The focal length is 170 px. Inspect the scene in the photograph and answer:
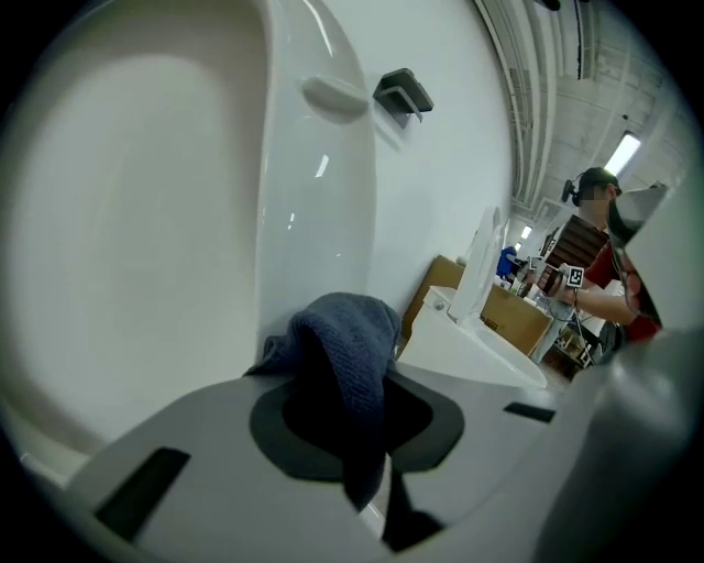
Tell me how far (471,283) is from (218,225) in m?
0.814

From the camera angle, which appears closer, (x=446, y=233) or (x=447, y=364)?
(x=447, y=364)

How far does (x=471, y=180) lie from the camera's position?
36.65 inches

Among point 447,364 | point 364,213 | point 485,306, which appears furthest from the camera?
point 485,306

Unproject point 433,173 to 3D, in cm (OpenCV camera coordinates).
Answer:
(38.1, -48.7, 64.9)

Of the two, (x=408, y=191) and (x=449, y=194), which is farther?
(x=449, y=194)

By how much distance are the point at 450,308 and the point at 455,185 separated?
2.436 ft

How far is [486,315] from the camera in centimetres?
78.8

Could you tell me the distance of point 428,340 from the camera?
688 millimetres

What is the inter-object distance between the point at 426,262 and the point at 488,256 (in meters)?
0.454

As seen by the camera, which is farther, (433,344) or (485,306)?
(485,306)

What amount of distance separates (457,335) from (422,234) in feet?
1.728

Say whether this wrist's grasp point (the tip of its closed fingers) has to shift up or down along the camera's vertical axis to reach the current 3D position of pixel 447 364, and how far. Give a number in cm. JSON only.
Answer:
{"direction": "down", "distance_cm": 31.6}

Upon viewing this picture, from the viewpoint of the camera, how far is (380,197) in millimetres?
541

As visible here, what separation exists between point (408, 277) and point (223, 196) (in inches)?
36.21

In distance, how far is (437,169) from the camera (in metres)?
0.653

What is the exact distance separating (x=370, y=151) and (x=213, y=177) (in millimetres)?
422

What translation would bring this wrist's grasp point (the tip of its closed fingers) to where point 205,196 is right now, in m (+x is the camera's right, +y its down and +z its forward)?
(-0.307, -0.222, 0.145)

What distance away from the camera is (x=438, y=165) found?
25.34 inches

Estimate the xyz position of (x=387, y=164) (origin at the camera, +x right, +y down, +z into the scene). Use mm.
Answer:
(121, -382, 488)

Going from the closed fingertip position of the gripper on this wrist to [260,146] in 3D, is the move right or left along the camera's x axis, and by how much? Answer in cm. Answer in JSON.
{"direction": "left", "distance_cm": 20.1}

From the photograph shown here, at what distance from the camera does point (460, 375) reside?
554 millimetres

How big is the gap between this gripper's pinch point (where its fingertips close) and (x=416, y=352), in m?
0.756

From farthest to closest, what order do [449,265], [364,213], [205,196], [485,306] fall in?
[449,265] > [485,306] > [364,213] > [205,196]

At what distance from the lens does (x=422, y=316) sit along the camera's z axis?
0.718 m

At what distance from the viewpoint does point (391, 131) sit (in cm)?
42.8

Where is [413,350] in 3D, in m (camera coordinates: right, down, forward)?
(0.299, 0.351, 0.745)
